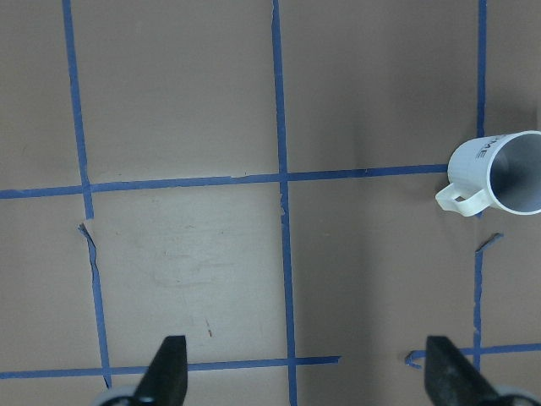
The fingertips would draw level with the white ceramic mug seen at (505, 169) after a forward move of 323 mm.
Lining the jaws up with the white ceramic mug seen at (505, 169) requires a translation of 266 mm right and 64 mm up.
